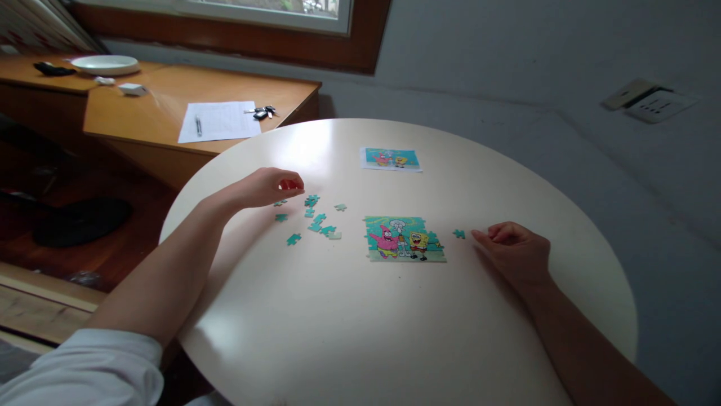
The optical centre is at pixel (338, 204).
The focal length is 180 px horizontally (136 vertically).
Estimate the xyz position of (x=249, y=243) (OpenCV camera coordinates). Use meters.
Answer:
(-0.134, 0.078, 0.271)

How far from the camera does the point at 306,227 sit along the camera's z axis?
0.299 m

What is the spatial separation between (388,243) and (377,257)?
0.035 meters

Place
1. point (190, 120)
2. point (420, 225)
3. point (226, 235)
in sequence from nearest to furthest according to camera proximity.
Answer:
point (226, 235), point (420, 225), point (190, 120)

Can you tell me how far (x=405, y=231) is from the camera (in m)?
0.307

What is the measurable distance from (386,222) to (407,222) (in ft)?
0.126

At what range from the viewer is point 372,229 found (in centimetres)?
30.3

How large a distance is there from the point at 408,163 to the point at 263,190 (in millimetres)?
354

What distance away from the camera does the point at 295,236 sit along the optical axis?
11.24 inches

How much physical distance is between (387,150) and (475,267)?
376 millimetres

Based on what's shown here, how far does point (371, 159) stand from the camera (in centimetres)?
43.3

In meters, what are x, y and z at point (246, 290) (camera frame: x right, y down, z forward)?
(-0.117, 0.144, 0.229)

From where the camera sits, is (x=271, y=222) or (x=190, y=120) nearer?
(x=271, y=222)

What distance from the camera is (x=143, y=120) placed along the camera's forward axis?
49.07 inches

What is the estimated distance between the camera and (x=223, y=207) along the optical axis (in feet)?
0.699

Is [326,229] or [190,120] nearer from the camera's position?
[326,229]

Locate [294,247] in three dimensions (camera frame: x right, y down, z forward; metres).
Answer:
(-0.068, 0.087, 0.274)

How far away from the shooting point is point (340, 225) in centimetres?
30.8

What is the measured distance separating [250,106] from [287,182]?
0.565 m

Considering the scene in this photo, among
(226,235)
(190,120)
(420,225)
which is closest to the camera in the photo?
(226,235)

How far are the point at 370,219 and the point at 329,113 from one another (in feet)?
3.562

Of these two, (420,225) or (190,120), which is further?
(190,120)

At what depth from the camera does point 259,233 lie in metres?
0.283
